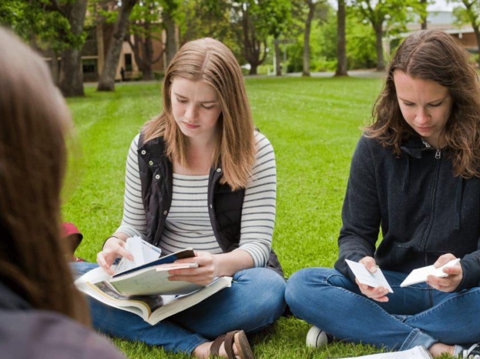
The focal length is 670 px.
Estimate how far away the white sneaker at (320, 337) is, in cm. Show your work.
Opposite edges: (305, 339), (332, 339)
Real span across the view: about 12.0 cm
Span in pixels = 332 - 305 = 27 px
Depth = focal length * real span / span in pixels = 670 * 12.0 / 27 = 297.8 cm
